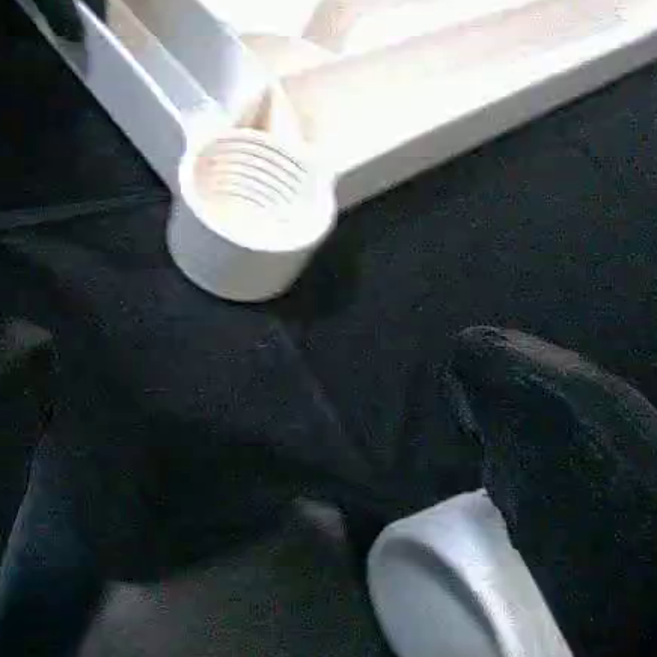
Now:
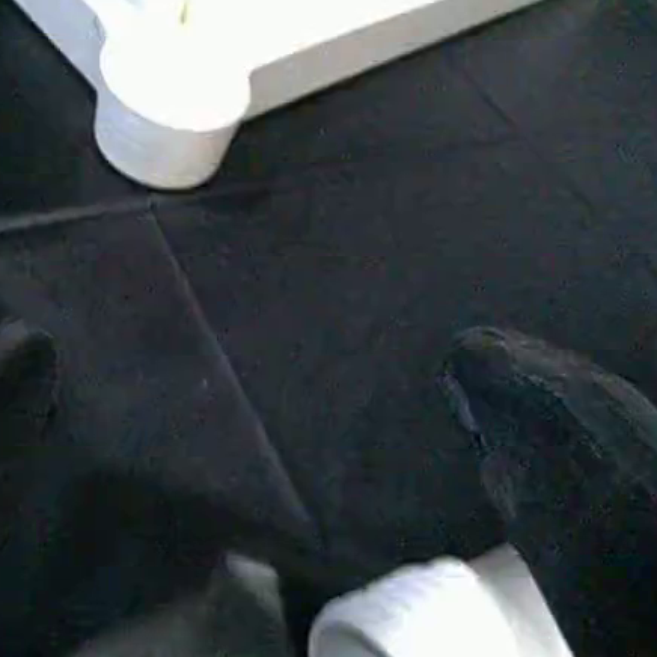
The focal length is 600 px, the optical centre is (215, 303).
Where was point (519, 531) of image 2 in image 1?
on the gripper
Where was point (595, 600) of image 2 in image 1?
on the gripper
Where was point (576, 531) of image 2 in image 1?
on the gripper
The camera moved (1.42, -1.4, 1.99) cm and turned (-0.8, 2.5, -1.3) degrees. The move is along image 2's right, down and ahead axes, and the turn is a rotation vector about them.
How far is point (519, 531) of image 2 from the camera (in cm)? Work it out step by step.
Match in image 1: it moves with the camera, so can't triangulate
Estimated depth ≈ 8.2 cm
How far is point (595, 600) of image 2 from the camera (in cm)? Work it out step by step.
Match in image 1: it moves with the camera, so can't triangulate
Estimated depth ≈ 6.8 cm
